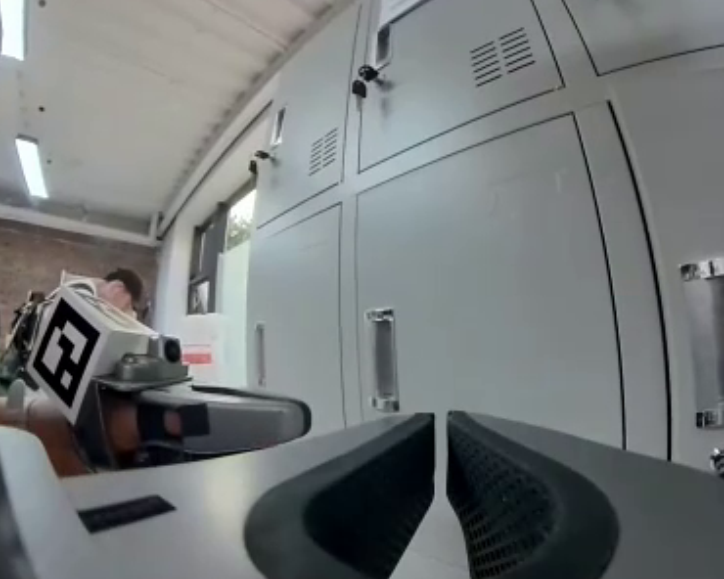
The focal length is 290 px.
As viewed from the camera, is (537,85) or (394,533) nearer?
(394,533)

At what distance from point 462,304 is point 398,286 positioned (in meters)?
0.078

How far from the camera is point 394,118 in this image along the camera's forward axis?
337 mm

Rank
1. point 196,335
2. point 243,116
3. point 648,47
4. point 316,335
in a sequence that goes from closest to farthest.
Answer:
point 648,47
point 316,335
point 196,335
point 243,116

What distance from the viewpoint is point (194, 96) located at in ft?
6.263

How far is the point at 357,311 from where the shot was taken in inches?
13.79

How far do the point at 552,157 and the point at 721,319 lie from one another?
180 mm

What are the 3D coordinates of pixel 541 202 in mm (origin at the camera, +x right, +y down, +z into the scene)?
(143, -71, 203)

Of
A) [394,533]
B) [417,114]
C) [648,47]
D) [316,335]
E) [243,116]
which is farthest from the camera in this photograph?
[243,116]

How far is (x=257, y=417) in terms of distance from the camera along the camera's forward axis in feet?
0.588

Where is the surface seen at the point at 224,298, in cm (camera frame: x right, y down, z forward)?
(-128.0, 9.0, 278.6)

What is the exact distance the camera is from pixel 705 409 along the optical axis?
9.9 centimetres

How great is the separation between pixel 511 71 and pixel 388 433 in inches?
12.90

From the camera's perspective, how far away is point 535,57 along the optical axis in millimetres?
206

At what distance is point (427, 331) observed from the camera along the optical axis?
27.7 cm

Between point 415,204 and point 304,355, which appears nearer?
point 415,204

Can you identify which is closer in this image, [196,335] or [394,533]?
[394,533]

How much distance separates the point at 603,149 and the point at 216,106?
2.613 m

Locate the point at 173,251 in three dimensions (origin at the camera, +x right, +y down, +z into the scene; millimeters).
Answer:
(-2230, -404, 3387)

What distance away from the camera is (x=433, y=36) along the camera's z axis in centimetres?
30.6

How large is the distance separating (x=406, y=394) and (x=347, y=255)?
17.9cm

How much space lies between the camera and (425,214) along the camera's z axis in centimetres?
29.0

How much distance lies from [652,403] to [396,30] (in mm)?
558
